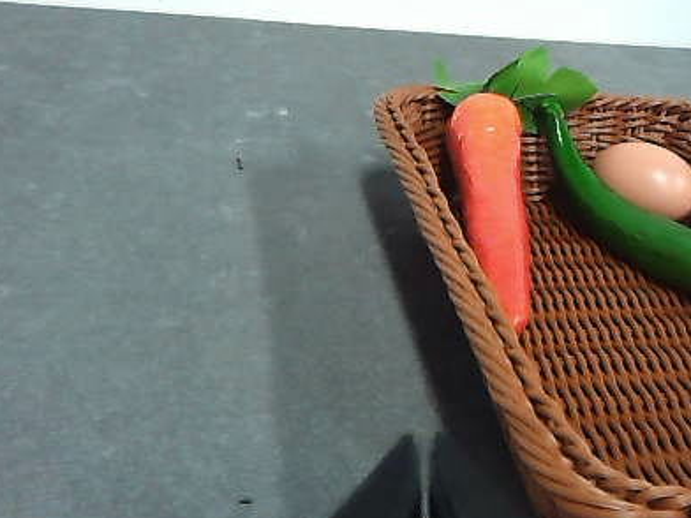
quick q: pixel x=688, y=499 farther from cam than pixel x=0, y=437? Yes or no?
No.

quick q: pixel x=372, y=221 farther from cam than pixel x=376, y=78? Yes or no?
No.

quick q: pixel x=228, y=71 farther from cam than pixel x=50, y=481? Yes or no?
Yes.

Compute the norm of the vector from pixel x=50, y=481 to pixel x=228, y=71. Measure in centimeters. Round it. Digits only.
39

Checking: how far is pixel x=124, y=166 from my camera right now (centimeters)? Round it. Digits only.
46

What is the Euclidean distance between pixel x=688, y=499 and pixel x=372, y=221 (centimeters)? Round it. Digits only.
26

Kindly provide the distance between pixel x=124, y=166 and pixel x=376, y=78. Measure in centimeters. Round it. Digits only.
23

